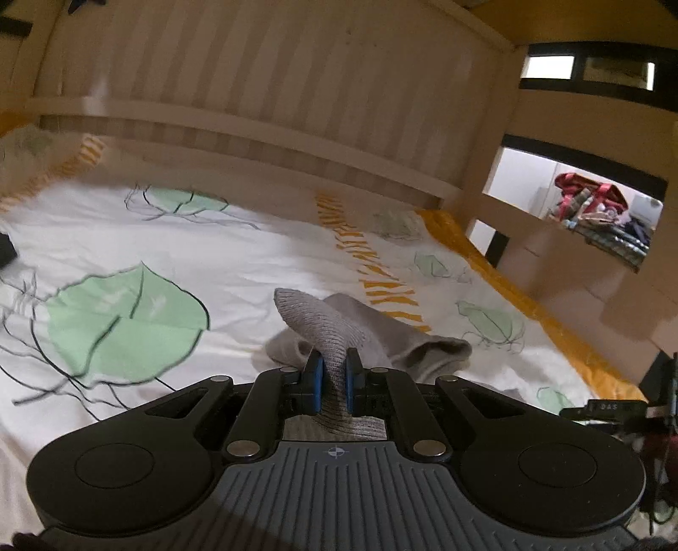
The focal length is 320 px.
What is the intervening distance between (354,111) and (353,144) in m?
0.125

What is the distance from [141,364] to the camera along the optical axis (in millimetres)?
267

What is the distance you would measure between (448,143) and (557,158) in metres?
0.487

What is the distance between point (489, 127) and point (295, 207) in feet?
2.976

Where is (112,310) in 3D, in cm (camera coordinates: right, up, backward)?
(-27.0, -2.8, -31.4)

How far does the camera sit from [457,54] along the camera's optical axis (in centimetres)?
97.9

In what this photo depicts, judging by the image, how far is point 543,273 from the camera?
85.4cm

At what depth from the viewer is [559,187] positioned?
1.329m

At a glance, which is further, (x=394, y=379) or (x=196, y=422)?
(x=394, y=379)

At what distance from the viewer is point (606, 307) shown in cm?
62.3

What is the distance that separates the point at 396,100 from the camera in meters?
1.038

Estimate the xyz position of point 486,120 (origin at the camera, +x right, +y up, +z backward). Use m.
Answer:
(0.634, 0.711, -1.126)

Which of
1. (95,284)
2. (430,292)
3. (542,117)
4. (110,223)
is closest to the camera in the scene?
(95,284)

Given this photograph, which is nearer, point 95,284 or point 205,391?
point 205,391

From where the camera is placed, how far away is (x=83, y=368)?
0.744 ft

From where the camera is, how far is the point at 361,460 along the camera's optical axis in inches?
2.37

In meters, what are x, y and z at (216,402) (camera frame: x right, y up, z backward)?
(-0.033, -0.032, -0.079)

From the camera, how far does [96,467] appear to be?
0.045 metres

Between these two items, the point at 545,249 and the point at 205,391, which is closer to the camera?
the point at 205,391

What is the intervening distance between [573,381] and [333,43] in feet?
3.958

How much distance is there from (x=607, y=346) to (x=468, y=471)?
2.893ft

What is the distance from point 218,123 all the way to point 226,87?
0.435ft

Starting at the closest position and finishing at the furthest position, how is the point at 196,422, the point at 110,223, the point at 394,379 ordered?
the point at 196,422, the point at 394,379, the point at 110,223
